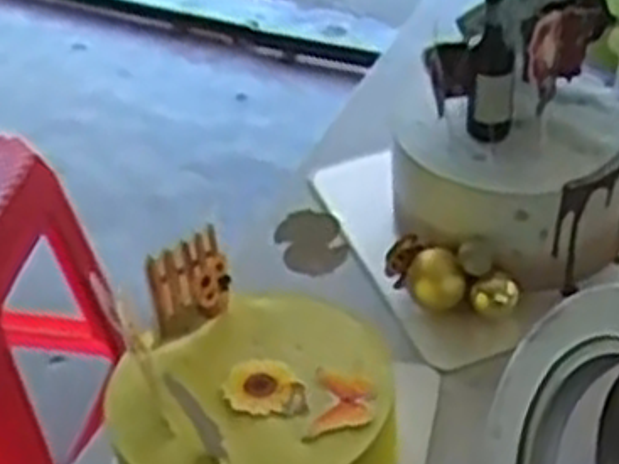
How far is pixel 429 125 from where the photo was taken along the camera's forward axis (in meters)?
0.888

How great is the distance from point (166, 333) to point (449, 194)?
227 millimetres

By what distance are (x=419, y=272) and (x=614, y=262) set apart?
16.1 centimetres

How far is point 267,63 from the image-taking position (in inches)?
96.09

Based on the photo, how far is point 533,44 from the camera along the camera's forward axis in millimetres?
846

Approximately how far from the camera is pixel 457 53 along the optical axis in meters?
0.913

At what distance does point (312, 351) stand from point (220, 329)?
6.7cm

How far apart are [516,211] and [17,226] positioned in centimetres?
76.2

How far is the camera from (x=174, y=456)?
72.2 centimetres

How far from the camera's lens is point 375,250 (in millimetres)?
936

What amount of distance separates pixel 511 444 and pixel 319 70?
1774 millimetres

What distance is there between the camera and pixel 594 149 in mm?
892

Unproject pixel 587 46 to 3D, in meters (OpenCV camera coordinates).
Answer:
(0.214, -0.144, 0.916)

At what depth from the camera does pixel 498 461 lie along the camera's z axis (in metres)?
0.684

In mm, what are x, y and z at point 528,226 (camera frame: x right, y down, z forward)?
(160, -4, 868)

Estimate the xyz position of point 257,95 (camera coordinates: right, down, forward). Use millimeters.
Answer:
(-94, -257, 2347)

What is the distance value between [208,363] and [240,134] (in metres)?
1.473

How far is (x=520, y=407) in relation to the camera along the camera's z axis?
0.687 meters
